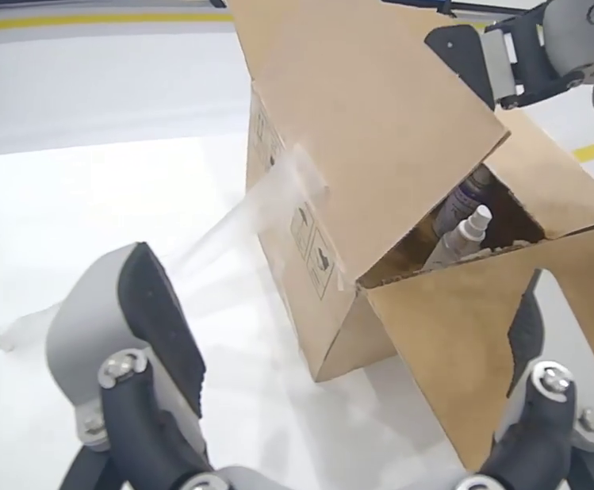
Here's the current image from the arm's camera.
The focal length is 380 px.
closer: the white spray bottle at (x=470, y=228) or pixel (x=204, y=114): white spray bottle at (x=470, y=228)
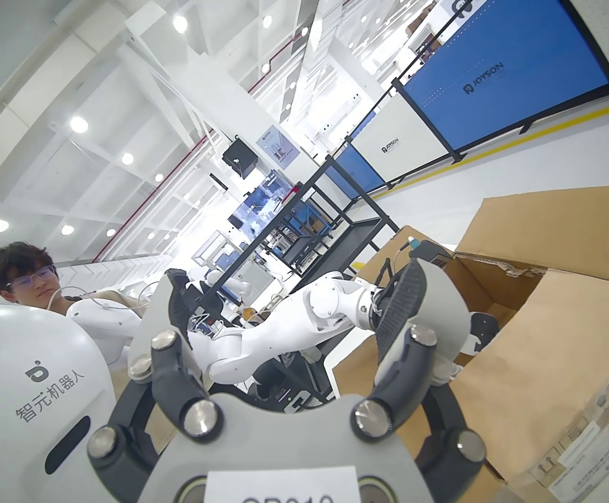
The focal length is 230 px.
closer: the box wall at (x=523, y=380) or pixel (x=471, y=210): box wall at (x=523, y=380)
